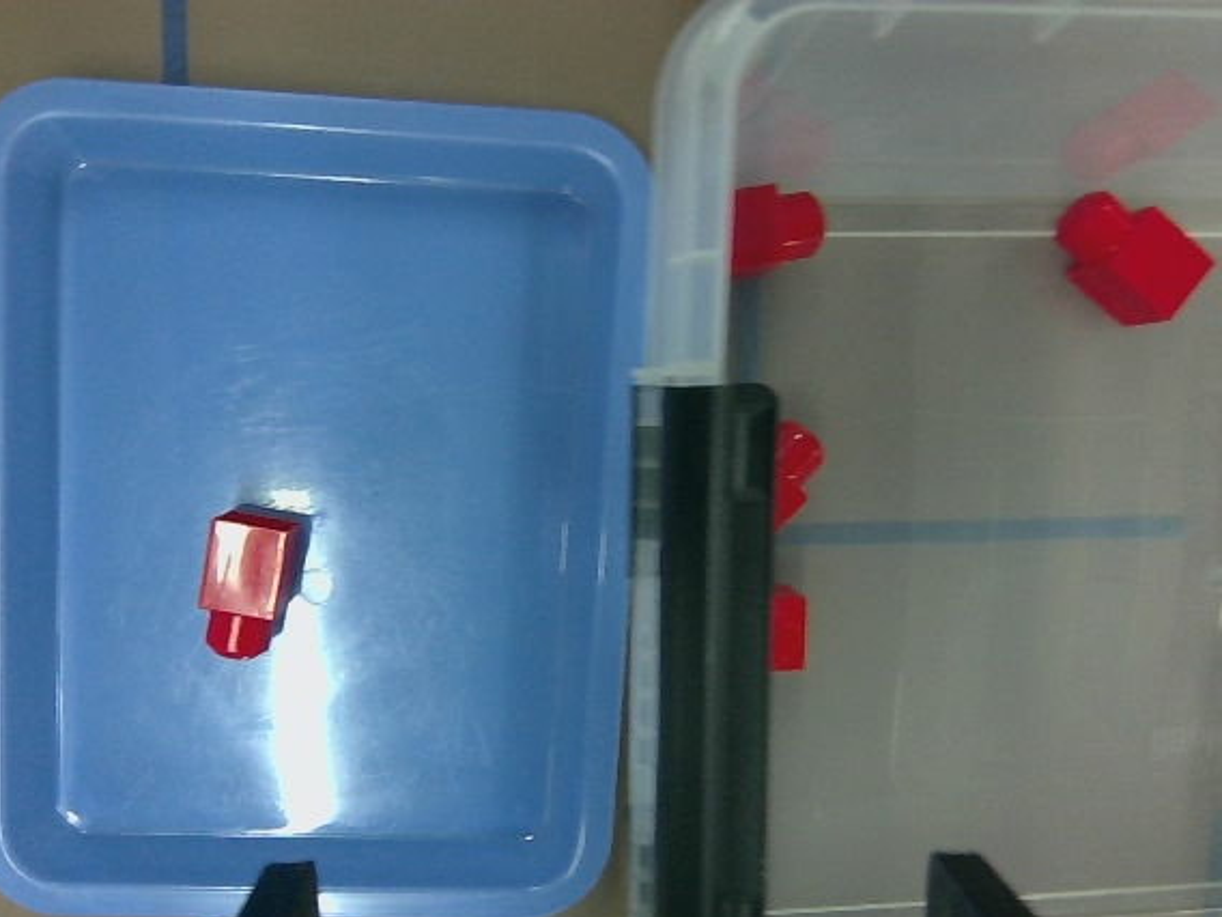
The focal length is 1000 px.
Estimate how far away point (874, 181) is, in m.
0.404
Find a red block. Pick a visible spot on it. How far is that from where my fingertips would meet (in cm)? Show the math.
Where the fingertips would meet: pixel (616, 878), depth ~ 16.0 cm
Red block: pixel (1139, 263), depth ~ 40.9 cm
Ahead = object depth - fingertip depth = 40.9 - 16.0 = 24.9 cm
Right of the fingertips ~ 23.4 cm
Down from the fingertips ~ -16.3 cm
Distance = sqrt(ahead**2 + right**2 + down**2) = sqrt(24.9**2 + 23.4**2 + (-16.3)**2) = 37.9 cm
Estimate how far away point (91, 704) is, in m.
0.426
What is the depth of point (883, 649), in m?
0.453
